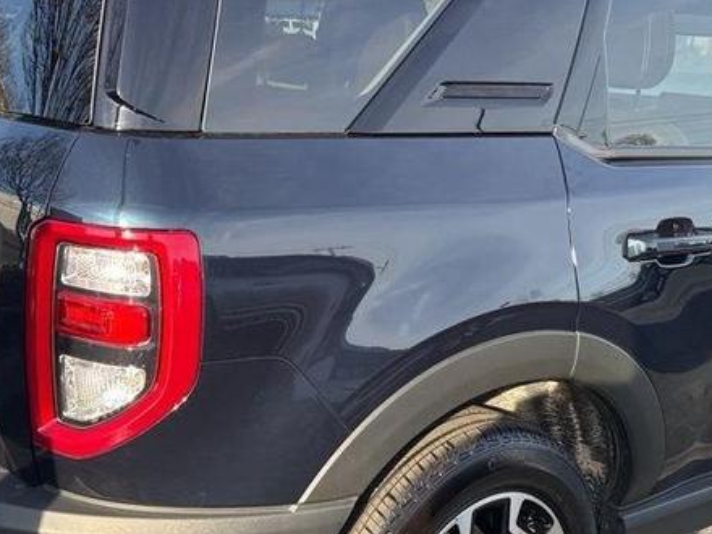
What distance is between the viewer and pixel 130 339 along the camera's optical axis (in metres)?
1.86

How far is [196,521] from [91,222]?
22.7 inches

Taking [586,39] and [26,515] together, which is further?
[586,39]

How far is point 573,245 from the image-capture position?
2.40 metres

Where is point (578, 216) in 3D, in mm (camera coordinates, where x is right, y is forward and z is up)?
(475, 2426, 106)

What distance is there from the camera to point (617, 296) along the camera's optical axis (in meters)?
2.50

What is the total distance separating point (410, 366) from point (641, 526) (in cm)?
108

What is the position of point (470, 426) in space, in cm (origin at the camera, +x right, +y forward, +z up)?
(24, 234, -34)

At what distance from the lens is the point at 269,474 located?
6.57 feet

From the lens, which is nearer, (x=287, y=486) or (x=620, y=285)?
(x=287, y=486)

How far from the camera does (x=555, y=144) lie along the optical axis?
2470 mm

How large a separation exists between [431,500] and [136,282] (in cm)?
80

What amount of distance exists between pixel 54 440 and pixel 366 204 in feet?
2.37

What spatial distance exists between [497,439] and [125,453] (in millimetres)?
832

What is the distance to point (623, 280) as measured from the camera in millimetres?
2510

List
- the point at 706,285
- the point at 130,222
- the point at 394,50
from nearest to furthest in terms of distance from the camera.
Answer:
the point at 130,222, the point at 394,50, the point at 706,285

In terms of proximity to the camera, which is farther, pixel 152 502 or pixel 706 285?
pixel 706 285

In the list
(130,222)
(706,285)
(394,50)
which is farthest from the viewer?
(706,285)

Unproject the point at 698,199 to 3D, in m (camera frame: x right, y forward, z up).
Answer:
(0.81, 2.72, 0.16)

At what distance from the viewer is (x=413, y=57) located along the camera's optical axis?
88.8 inches

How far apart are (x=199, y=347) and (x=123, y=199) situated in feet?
0.92

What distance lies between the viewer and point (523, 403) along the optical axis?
2.63 meters

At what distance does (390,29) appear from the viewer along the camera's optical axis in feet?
7.36
